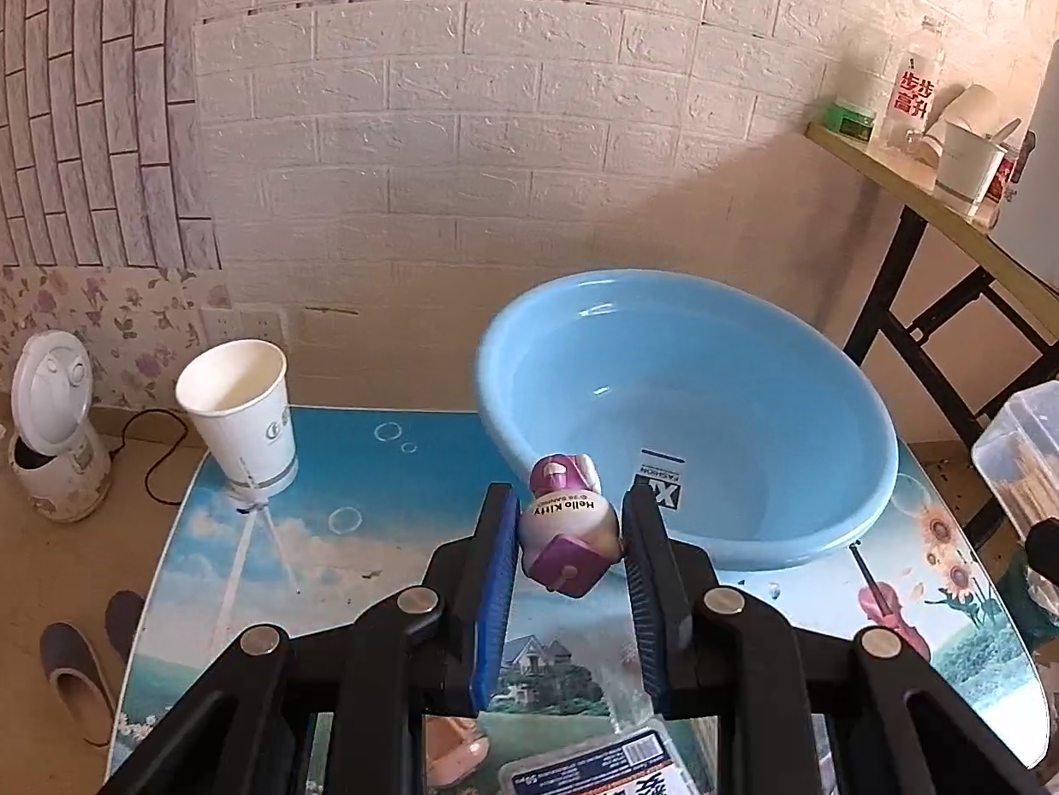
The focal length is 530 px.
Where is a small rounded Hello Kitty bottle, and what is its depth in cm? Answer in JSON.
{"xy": [567, 529], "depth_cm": 10.6}
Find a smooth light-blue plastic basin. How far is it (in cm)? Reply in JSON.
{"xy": [693, 403], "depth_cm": 40.5}
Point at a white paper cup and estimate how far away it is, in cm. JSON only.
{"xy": [241, 415], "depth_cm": 25.1}
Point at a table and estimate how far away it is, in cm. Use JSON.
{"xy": [334, 557], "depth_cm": 27.5}
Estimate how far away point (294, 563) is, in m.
0.265
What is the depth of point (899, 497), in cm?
36.7
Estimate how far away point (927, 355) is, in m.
0.630
